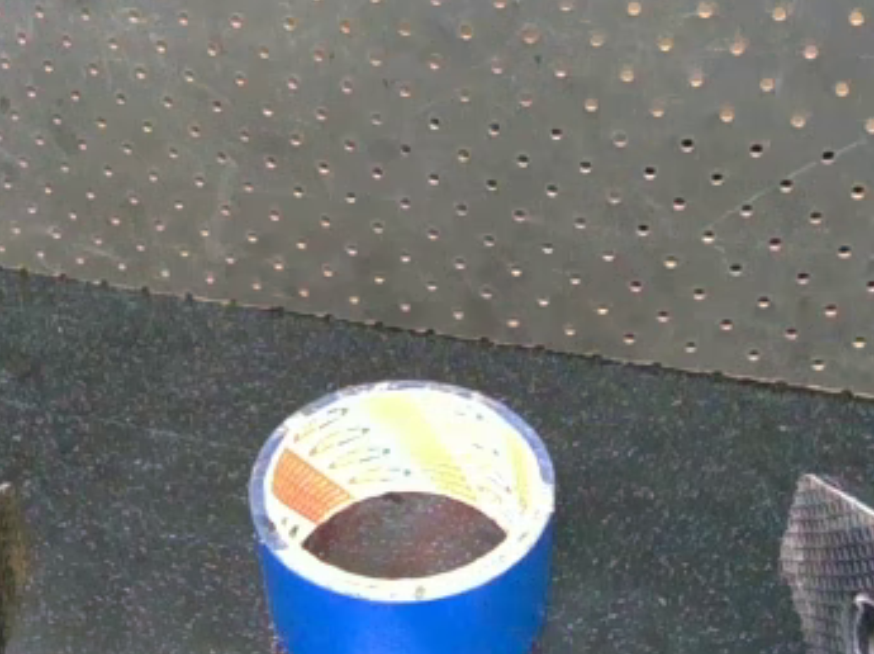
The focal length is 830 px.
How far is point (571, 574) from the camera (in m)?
0.28
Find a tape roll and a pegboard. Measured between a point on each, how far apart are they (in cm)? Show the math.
Tape roll: at (391, 437), depth: about 29.4 cm
Pegboard: at (733, 105), depth: about 32.0 cm
Gap across the image: about 17.9 cm
Depth gap = 32.0 - 29.4 = 2.6 cm
Total distance = sqrt(gap across the image^2 + depth gap^2) = sqrt(17.9^2 + 2.6^2) = 18.1 cm
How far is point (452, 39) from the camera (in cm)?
34.3
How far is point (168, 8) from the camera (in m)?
0.38
